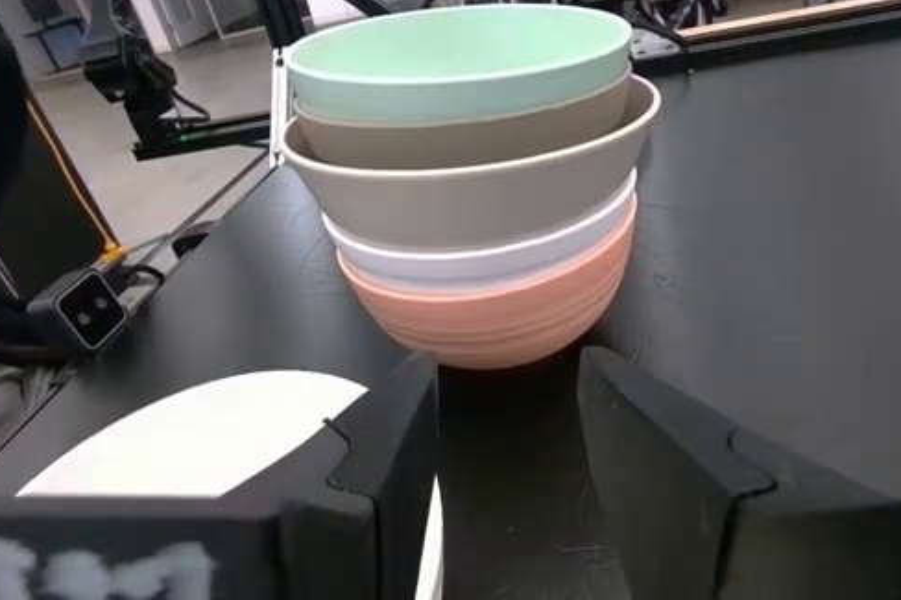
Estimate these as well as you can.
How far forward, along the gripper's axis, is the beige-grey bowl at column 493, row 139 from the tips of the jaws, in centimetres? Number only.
10.3
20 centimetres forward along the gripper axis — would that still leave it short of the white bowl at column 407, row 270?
no
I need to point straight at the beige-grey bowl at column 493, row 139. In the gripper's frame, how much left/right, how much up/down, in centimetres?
0.5 to the right / 2.7 up
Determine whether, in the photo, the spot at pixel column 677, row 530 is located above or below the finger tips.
below
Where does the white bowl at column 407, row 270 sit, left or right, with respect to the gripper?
left
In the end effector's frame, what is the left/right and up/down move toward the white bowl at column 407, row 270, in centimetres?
2.5 to the left / 2.1 down
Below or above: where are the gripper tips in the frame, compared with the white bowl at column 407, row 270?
below
